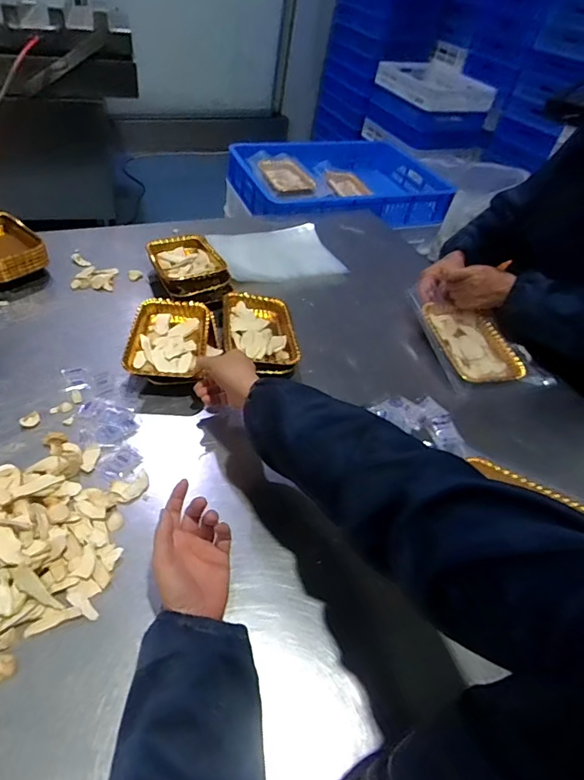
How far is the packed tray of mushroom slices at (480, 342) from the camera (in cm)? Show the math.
Edge pixels: (422, 306), (525, 376)
True size ~ 22.0 cm
Size in pixels = sqrt((525 - 422)**2 + (376 - 306)**2) = 125 px
Focal length ~ 450 px
Distance from the camera = focal length * true size / size in pixels = 450 * 22.0 / 125 = 79.2 cm
